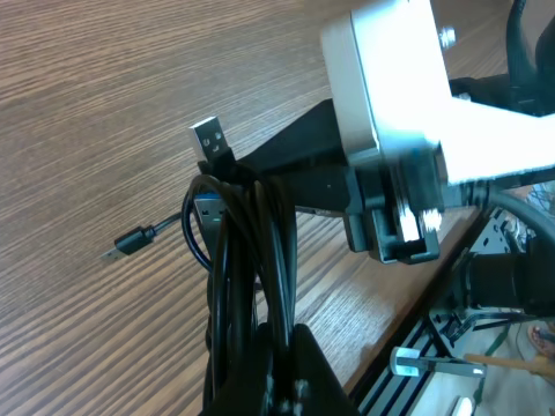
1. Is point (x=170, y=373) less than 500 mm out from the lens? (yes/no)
yes
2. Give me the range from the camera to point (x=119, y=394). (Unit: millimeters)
254 mm
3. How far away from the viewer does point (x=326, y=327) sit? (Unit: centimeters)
35.2 cm
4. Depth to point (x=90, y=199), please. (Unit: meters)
0.264 m
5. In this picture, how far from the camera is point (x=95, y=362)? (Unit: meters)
0.249 m
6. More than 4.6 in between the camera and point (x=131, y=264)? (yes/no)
yes
